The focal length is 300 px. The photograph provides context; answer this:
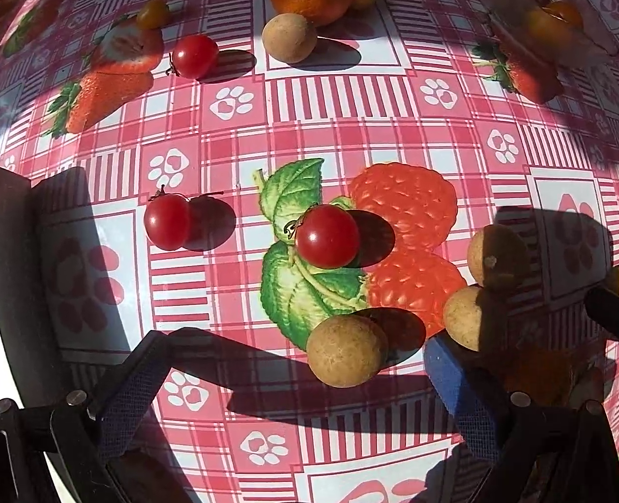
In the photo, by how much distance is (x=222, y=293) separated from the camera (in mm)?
112

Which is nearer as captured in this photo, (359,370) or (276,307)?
(359,370)

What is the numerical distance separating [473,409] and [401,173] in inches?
3.61

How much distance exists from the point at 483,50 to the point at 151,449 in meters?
0.271

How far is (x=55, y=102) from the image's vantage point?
0.387ft

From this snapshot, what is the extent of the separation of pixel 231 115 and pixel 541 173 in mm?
155

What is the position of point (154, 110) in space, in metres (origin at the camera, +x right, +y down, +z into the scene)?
(-0.072, -0.066, 0.118)

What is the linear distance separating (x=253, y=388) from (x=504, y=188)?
5.50 inches

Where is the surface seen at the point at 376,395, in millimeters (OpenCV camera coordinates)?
(27, 57, 110)

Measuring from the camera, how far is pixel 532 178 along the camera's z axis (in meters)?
0.120

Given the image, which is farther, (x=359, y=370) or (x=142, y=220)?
(x=142, y=220)

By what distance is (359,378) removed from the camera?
92mm

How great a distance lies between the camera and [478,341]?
0.095 m

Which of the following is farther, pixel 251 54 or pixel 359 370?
pixel 251 54

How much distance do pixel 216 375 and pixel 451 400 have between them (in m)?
0.087

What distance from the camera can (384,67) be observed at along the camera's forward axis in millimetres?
123

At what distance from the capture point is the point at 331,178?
0.117m

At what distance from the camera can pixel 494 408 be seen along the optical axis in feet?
0.208

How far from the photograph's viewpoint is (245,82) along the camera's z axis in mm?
120

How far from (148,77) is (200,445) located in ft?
0.577

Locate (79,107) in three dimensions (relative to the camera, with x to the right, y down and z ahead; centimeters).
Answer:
(-12.4, -7.8, 11.6)
